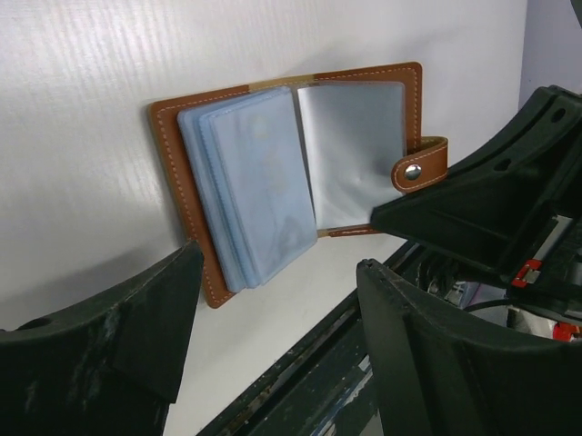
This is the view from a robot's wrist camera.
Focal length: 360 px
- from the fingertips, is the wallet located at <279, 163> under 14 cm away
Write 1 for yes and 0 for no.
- 1
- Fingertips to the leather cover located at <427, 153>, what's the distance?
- around 10.5 cm
